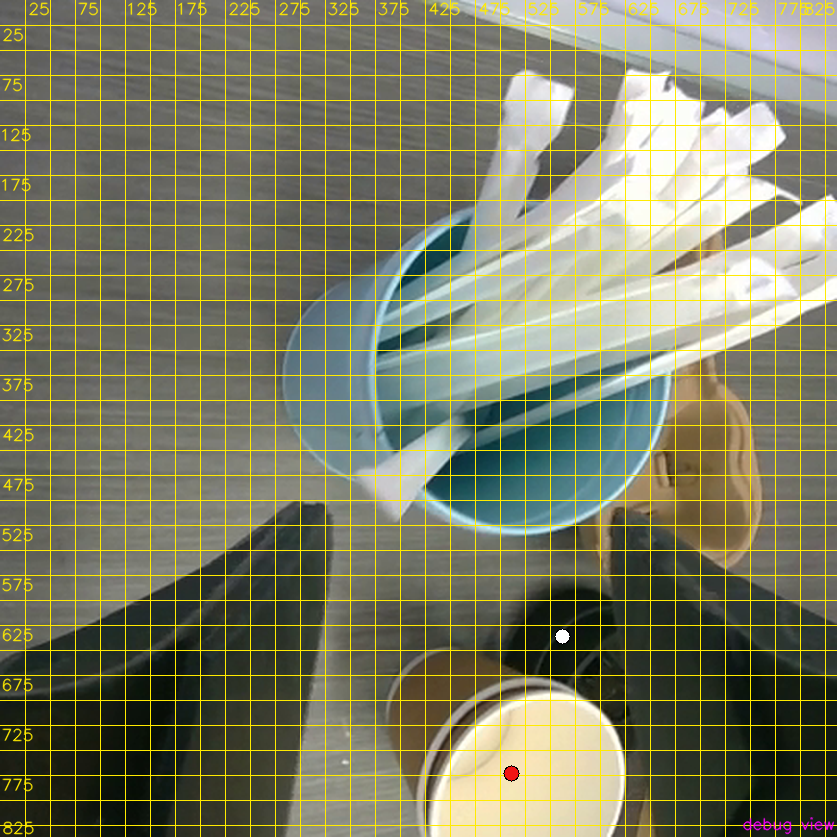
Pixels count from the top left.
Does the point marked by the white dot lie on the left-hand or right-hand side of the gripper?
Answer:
right
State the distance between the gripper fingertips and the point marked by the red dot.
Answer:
18.5 cm
